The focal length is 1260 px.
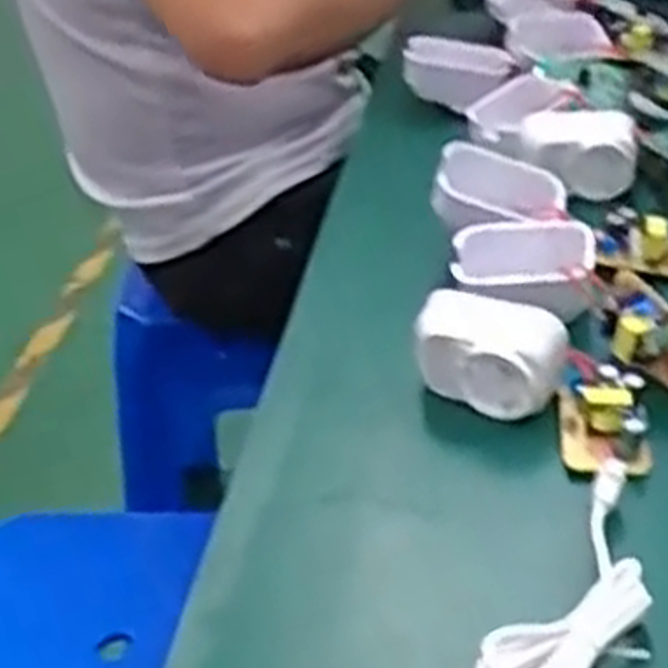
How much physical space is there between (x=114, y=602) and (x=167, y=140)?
0.530 meters

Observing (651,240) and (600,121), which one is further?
(600,121)

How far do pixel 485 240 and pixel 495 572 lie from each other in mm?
222

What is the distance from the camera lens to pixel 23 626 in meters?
0.935

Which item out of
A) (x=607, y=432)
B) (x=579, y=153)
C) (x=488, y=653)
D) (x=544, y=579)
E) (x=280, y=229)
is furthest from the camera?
(x=280, y=229)

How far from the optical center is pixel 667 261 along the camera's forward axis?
67.6cm

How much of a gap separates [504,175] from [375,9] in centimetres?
32.3

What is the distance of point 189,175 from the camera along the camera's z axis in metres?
1.188

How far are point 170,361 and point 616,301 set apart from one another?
29.75 inches

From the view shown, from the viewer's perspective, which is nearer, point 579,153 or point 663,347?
point 663,347

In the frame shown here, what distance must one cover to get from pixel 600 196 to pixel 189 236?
0.541m

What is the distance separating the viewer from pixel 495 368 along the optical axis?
570mm

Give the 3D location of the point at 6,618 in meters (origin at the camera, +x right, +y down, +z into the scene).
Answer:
(-0.232, 0.204, 0.937)

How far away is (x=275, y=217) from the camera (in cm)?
119.0

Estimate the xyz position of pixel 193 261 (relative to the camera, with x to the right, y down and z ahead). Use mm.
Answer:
(-133, -69, 1235)

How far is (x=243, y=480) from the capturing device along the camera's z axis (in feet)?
1.812

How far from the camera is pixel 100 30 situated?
3.809 ft

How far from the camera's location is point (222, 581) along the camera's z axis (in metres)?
0.502

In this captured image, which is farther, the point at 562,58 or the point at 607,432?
the point at 562,58

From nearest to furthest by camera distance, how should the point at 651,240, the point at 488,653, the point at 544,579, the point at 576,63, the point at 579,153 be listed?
the point at 488,653 < the point at 544,579 < the point at 651,240 < the point at 579,153 < the point at 576,63

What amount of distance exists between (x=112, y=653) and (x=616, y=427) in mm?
516

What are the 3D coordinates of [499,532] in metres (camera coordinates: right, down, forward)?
(0.068, 0.082, 0.519)

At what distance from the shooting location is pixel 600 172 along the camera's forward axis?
0.754 m
